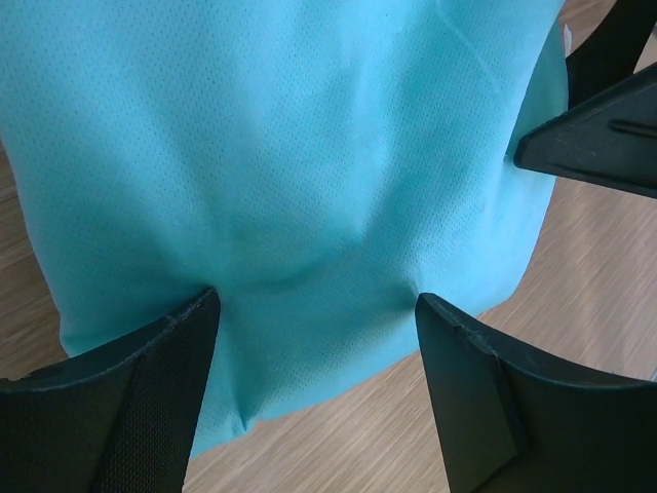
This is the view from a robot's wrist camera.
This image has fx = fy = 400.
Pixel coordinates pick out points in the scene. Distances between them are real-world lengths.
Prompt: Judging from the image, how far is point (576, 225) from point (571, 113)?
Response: approx. 21.2 centimeters

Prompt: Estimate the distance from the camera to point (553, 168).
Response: approx. 16.9 centimeters

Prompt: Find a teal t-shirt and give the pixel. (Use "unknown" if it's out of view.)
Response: (288, 154)

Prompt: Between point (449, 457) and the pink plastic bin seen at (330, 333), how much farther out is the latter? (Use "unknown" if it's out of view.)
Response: unknown

